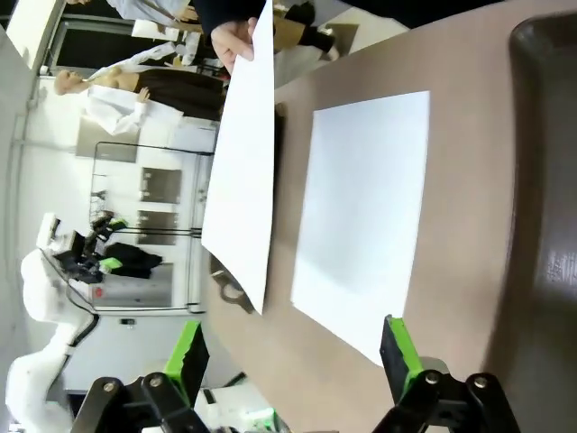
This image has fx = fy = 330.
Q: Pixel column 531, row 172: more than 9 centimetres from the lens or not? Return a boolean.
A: True
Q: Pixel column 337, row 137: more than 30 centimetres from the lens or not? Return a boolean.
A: True
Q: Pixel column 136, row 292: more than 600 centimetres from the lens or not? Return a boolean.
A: False
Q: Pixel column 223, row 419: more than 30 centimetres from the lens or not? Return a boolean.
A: True
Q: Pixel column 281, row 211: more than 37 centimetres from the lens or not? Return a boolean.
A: True
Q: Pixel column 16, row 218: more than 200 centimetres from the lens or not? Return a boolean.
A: True
